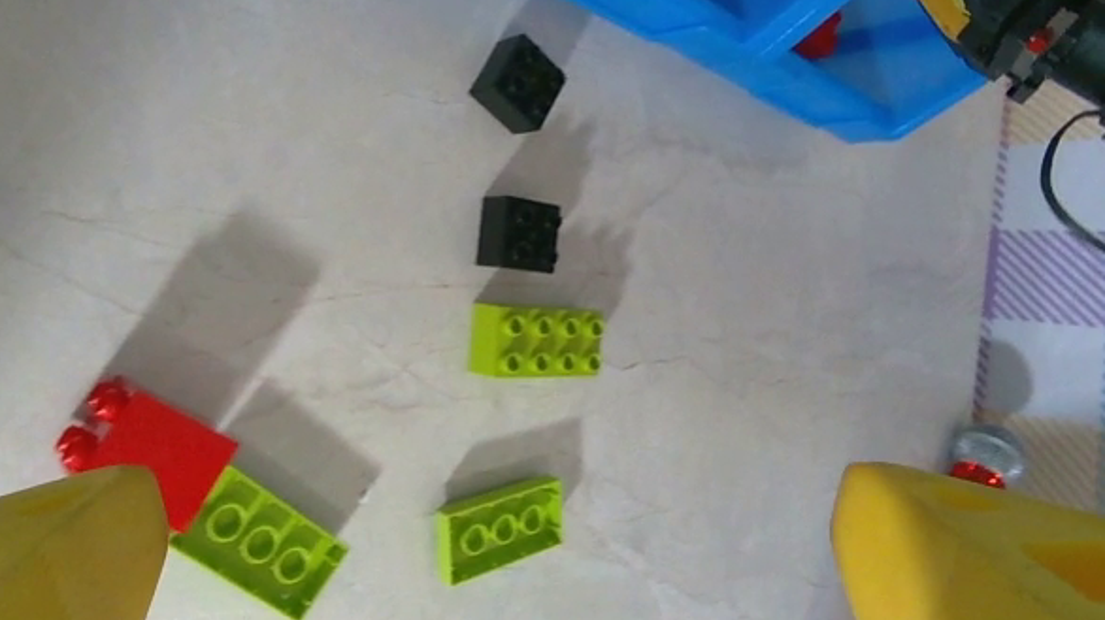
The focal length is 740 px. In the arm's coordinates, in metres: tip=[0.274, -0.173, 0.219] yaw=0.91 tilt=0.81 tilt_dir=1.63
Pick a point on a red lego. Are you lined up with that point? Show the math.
Red lego: pixel (131, 426)
Going straight down, the gripper lands at: (125, 353)
Gap right in the picture ≈ -0.004 m
Gap up in the picture ≈ -0.019 m
Picture right, in the arm's axes = (cos(yaw), sin(yaw)) = (cos(0.91), sin(0.91)) = (0.614, 0.790)
Picture up, in the arm's axes = (-sin(yaw), cos(yaw)) = (-0.790, 0.614)
Move = gap right × picture right + gap up × picture up = -0.004 × (0.614, 0.790) + (-0.019) × (-0.790, 0.614) = (0.013, -0.015) m
New position = tip + move = (0.274, -0.173) + (0.013, -0.015) = (0.287, -0.188) m
Length of the move = √(0.013² + (-0.015)²) = 0.01985 m
Lined up (within 0.02 m)? 0.01985 < 0.02, so yes
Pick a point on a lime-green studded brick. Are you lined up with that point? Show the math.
Lime-green studded brick: pixel (247, 536)
Going straight down, the gripper lands at: (125, 353)
Gap right in the picture ≈ 0.038 m
Gap up in the picture ≈ -0.067 m
Picture right, in the arm's axes = (cos(yaw), sin(yaw)) = (cos(0.91), sin(0.91)) = (0.614, 0.790)
Picture up, in the arm's axes = (-sin(yaw), cos(yaw)) = (-0.790, 0.614)
Move = gap right × picture right + gap up × picture up = 0.038 × (0.614, 0.790) + (-0.067) × (-0.790, 0.614) = (0.076, -0.011) m
New position = tip + move = (0.274, -0.173) + (0.076, -0.011) = (0.350, -0.184) m
Length of the move = √(0.076² + (-0.011)²) = 0.077 m
Lined up (within 0.02 m)? 0.077 ≥ 0.02, so no
